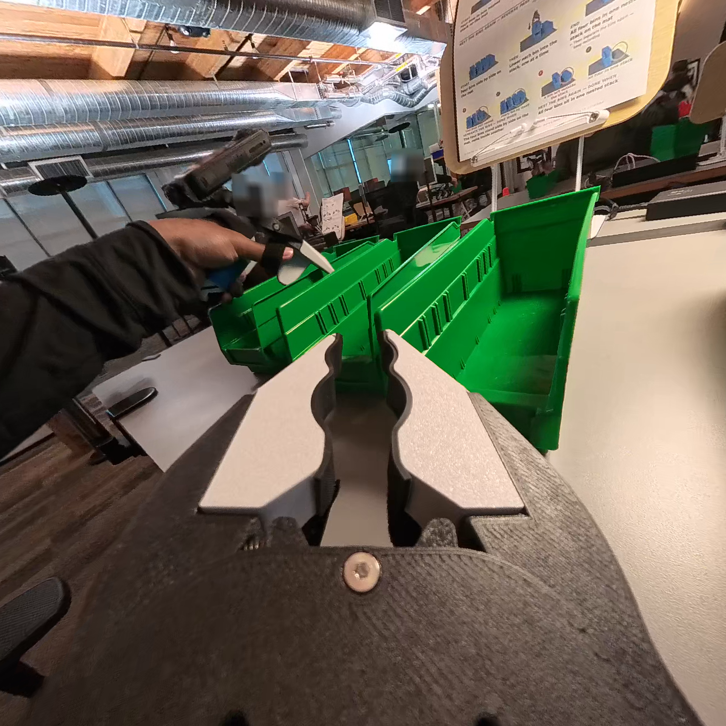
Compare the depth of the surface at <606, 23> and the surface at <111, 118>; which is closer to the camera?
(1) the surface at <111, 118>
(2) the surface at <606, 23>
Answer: (2) the surface at <606, 23>
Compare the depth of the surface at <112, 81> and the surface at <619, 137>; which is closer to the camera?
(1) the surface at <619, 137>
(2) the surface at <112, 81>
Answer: (1) the surface at <619, 137>
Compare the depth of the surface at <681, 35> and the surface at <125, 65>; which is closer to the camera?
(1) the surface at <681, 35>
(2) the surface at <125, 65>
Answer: (1) the surface at <681, 35>
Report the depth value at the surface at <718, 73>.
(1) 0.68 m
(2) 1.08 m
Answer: (2) 1.08 m
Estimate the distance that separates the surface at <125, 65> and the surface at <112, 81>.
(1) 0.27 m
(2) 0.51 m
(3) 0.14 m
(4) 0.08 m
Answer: (1) 0.27 m
